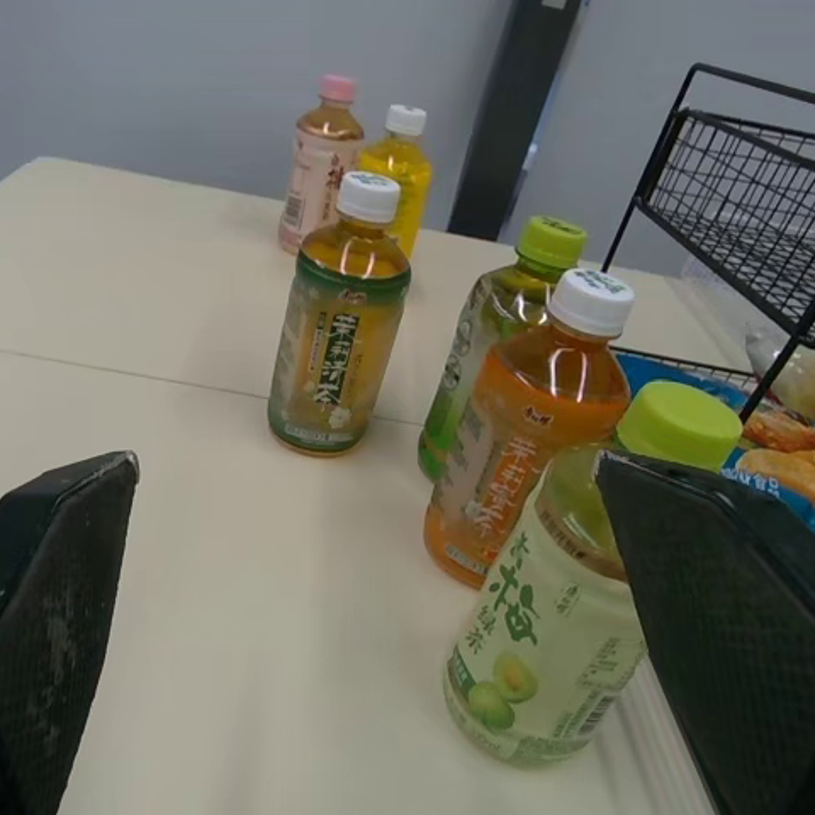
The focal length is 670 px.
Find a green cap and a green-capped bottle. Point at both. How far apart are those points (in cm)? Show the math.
Green cap: at (552, 241), depth ≈ 31.3 cm
Green-capped bottle: at (506, 301), depth ≈ 33.0 cm
Gap across the image ≈ 3.0 cm
Depth gap = 33.0 − 31.3 = 1.7 cm
Total distance = √(gap across the image² + depth gap²) = √(3.0² + 1.7²) = 3.4 cm
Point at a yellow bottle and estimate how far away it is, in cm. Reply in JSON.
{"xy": [398, 157], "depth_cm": 49.2}
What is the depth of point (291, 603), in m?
0.298
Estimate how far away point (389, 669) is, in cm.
27.8
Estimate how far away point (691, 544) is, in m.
0.077
